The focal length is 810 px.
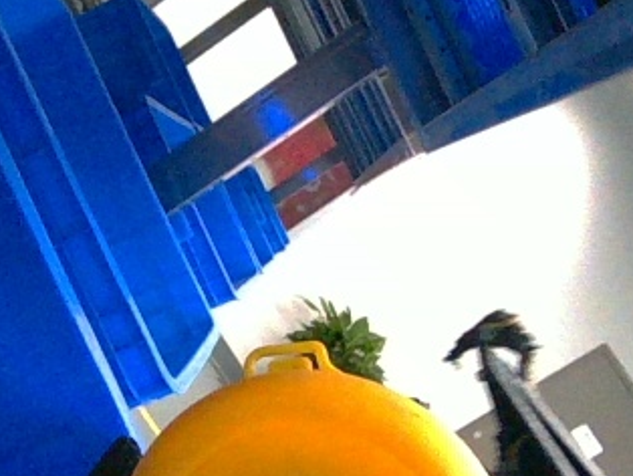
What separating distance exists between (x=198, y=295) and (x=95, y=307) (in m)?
0.313

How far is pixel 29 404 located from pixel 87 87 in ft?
1.728

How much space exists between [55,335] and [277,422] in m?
0.388

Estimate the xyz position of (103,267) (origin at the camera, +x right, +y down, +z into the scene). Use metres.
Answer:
(-0.158, 0.022, 0.584)

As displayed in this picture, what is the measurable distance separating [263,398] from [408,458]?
0.58 inches

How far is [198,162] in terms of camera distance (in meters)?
1.023

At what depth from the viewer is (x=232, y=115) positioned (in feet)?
3.362

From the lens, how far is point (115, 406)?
1.444 ft

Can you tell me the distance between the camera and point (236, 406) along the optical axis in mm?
77

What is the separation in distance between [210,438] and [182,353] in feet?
2.406

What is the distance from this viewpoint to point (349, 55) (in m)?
1.016

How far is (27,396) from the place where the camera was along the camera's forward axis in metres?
0.435

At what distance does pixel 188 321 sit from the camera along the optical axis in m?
0.884

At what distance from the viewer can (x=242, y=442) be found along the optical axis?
74 millimetres

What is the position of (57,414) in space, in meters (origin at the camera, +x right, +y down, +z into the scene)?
(-0.147, 0.100, 0.437)

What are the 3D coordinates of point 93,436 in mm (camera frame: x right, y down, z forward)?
(-126, 113, 440)

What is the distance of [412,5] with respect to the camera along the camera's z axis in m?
0.903
